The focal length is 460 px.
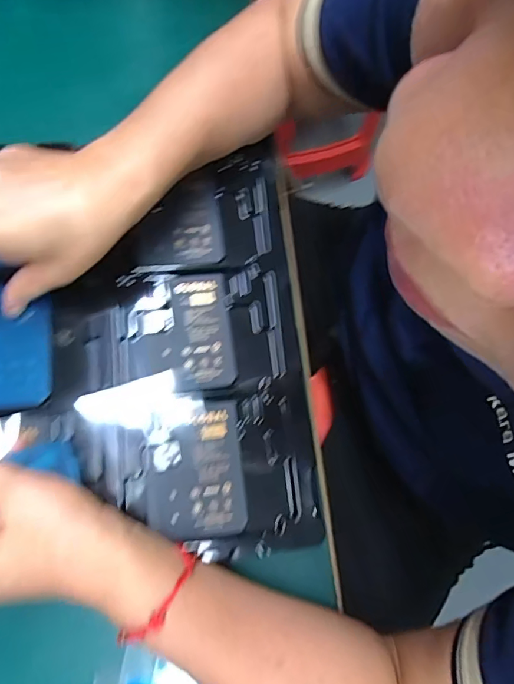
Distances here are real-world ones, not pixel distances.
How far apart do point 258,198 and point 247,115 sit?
0.06 meters

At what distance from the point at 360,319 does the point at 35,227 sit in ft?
0.89

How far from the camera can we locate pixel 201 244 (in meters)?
0.37

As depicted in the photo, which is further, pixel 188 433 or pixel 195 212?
pixel 195 212

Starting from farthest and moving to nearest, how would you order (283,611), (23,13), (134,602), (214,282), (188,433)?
1. (23,13)
2. (214,282)
3. (188,433)
4. (283,611)
5. (134,602)

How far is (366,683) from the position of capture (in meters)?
0.26

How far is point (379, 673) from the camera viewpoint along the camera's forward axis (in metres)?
0.26

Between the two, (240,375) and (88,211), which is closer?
(88,211)

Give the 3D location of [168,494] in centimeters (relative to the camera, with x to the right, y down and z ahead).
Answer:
(-6.1, 10.5, 31.9)

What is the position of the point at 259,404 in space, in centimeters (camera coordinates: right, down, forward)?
(0.2, 4.6, 34.2)

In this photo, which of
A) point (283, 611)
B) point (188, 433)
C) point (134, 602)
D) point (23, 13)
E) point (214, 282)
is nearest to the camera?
point (134, 602)

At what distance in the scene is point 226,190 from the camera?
1.270ft

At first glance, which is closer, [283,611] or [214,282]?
[283,611]

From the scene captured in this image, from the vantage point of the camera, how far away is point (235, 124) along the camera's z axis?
1.138ft

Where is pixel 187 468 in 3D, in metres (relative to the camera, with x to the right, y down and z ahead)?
(-0.048, 0.089, 0.324)

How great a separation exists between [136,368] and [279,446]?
0.12 metres

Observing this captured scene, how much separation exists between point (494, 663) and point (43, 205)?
0.35 meters

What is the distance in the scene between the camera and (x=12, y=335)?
32.9 cm

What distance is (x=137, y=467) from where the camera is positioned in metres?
0.32

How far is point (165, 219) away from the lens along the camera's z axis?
0.37 metres

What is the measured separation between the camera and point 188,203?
0.38m

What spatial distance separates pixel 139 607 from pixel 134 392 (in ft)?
0.44

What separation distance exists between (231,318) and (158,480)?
0.428 feet
